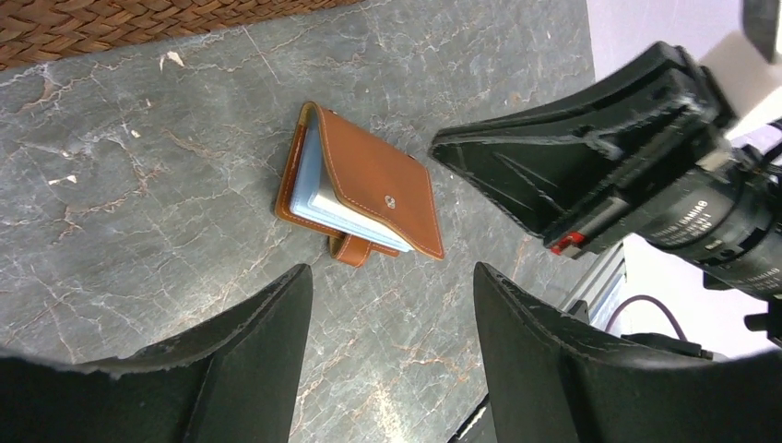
* **the woven basket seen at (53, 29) along-axis distance ahead of gripper:** 5.3 cm.
* **lateral move to align with the woven basket:** Left: 11.2 cm.
